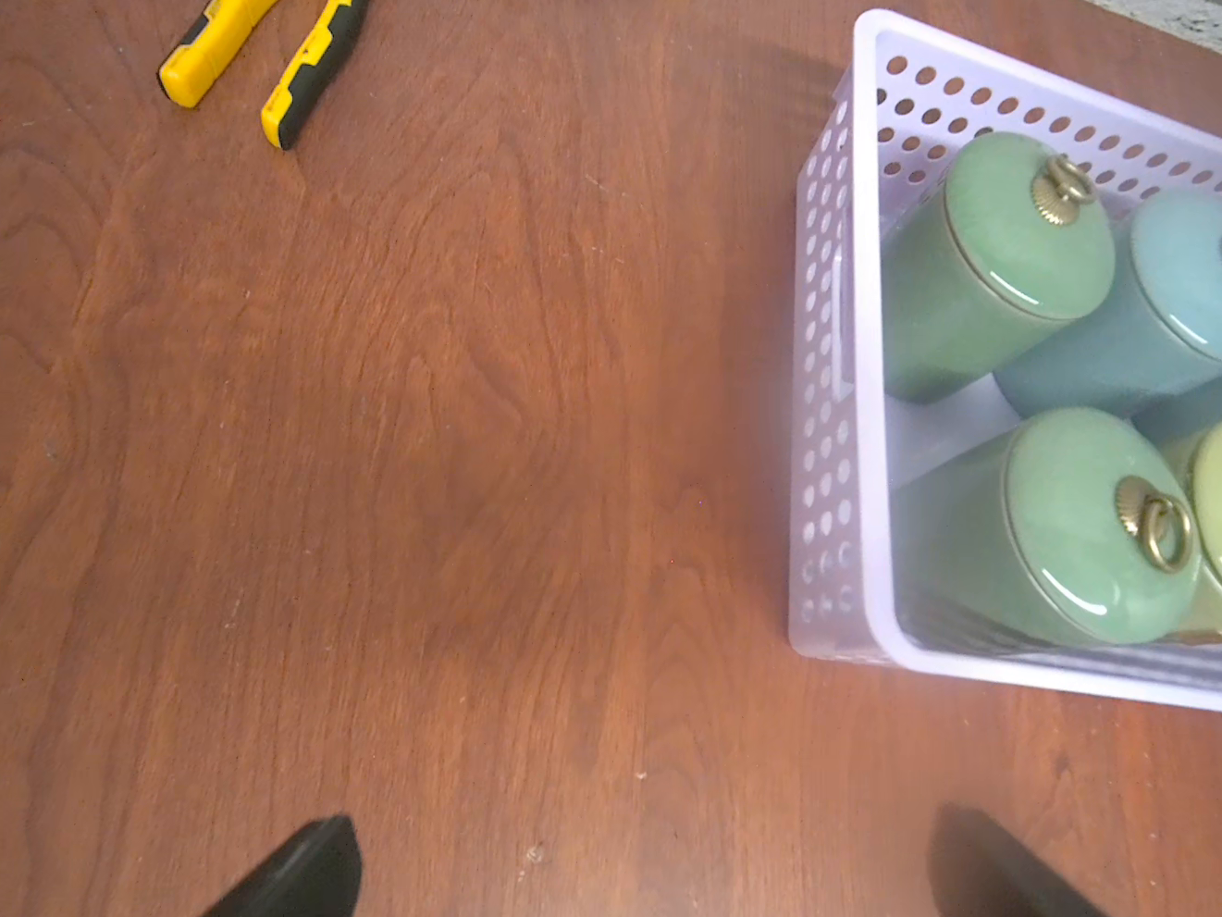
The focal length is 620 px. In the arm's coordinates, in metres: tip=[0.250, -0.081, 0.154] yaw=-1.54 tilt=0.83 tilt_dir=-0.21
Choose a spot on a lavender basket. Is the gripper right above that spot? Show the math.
Lavender basket: at (859, 294)
Going straight down, the gripper lands at: (549, 759)
Gap right in the picture: about 0.092 m
Gap up in the picture: about 0.145 m
Picture right, in the arm's axes = (cos(yaw), sin(yaw)) = (cos(-1.54), sin(-1.54)) = (0.031, -1.000)
Picture up, in the arm's axes = (-sin(yaw), cos(yaw)) = (1.000, 0.031)
Move = gap right * picture right + gap up * picture up = 0.092 * (0.031, -1.000) + 0.145 * (1.000, 0.031) = (0.148, -0.088) m
New position = tip + move = (0.250, -0.081) + (0.148, -0.088) = (0.398, -0.169) m
Distance to move = sqrt(0.148^2 + (-0.088)^2) = 0.172 m
Lined up (within 0.02 m)? 0.172 >= 0.02, so no
